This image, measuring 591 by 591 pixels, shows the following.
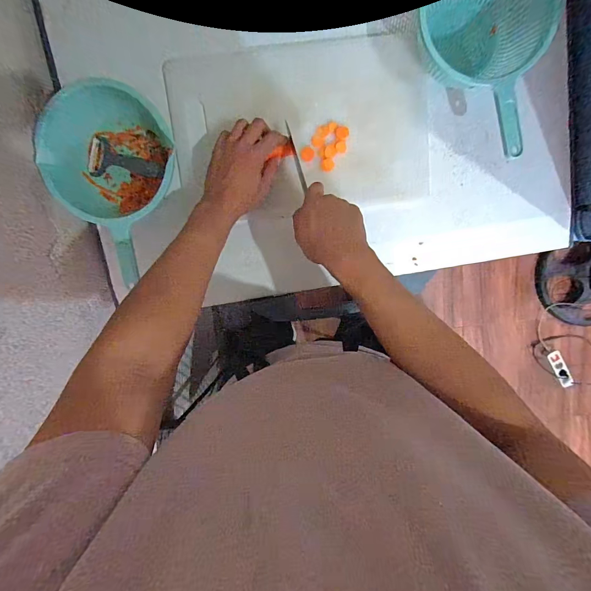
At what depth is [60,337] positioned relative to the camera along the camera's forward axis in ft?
1.61

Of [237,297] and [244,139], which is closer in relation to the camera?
[244,139]

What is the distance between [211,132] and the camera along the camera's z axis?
52.0cm

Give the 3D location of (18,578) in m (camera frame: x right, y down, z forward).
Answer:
(-0.129, 0.132, 0.150)

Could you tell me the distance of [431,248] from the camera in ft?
1.80

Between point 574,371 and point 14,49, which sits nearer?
point 14,49

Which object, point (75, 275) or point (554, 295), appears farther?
point (554, 295)

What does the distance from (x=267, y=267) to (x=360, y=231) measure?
0.20 metres

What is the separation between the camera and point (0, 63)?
1.507 ft

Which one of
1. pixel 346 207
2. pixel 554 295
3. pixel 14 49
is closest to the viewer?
pixel 346 207

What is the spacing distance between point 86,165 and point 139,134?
0.313ft

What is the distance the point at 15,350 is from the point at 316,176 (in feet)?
1.59

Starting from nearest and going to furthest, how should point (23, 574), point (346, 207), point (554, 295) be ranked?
point (23, 574), point (346, 207), point (554, 295)

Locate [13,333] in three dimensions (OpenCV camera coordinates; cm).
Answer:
(-36.3, 4.9, 41.4)

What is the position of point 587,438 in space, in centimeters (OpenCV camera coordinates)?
(131.4, 64.3, 144.9)

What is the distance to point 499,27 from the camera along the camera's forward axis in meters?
0.46

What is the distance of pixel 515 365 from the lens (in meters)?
1.42

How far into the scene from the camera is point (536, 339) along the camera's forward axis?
1400 millimetres

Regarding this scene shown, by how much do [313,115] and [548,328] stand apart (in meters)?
1.44

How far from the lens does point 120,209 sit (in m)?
0.53

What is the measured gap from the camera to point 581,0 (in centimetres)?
47.7

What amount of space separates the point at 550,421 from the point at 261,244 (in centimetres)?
161.8

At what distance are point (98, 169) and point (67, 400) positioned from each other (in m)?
0.41
